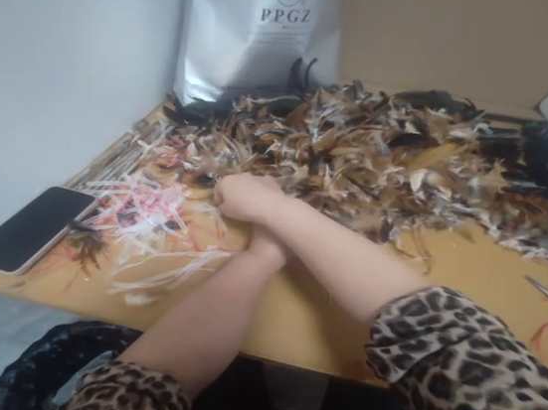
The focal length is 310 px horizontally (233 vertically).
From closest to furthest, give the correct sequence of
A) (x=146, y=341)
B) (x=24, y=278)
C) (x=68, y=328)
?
(x=146, y=341)
(x=24, y=278)
(x=68, y=328)

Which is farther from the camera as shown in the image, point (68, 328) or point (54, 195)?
point (68, 328)

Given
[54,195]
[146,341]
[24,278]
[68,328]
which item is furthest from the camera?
[68,328]

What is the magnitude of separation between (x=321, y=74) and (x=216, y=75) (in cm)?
19.5

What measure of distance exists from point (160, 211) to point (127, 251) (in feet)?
0.270

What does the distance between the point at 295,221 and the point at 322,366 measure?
0.653ft

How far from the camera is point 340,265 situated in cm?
27.2

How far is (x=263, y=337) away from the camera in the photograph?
1.065ft

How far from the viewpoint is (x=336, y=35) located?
0.629m

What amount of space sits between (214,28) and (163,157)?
10.99 inches

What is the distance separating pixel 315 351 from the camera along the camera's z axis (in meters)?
0.314

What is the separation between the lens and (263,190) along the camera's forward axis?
35.3 centimetres

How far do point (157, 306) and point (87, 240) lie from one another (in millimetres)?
140

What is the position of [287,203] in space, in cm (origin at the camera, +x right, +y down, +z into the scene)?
(1.2, -0.1, 33.4)

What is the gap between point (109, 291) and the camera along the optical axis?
31.6 cm

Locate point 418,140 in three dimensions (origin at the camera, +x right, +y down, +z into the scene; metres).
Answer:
(0.192, -0.113, 0.473)

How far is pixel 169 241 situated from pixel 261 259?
0.139 m

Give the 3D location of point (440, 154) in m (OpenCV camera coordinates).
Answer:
(0.210, -0.082, 0.448)

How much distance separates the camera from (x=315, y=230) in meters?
0.299

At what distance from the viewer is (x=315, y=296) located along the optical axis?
0.365 metres

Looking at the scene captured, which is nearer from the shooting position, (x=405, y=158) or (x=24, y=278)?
(x=24, y=278)

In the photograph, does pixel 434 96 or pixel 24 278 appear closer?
pixel 24 278

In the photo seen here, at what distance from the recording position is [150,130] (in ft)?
1.879
